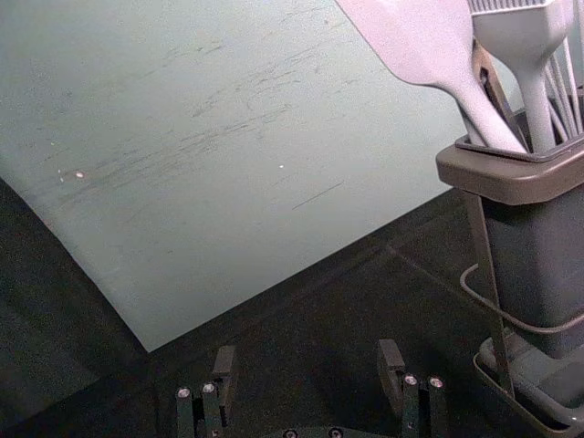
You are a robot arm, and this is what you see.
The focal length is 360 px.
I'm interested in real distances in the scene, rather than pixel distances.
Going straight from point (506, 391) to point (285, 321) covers 202 mm.
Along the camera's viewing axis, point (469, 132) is 162 mm out.
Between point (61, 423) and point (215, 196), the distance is 411 mm.
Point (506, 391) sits 216 mm from the camera.
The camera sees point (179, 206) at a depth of 659 mm.
